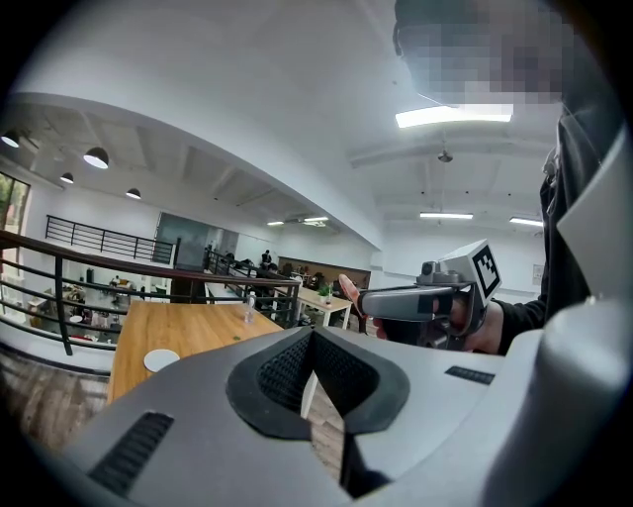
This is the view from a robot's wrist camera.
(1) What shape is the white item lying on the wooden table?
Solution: It is round and flat, like a disc.
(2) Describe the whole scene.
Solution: A gripper is in the foreground of a bright indoor space with white walls and a high ceiling, with a wooden table just beyond it. On the right, a person in dark clothing holds another handheld device. Past a dark railing on the left there is a lower area filled with assorted items.
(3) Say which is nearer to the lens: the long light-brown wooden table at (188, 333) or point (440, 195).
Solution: the long light-brown wooden table at (188, 333)
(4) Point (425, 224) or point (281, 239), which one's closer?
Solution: point (425, 224)
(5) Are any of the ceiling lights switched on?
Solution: Yes, several are lit.
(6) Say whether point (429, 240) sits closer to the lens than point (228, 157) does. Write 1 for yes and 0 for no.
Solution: 0
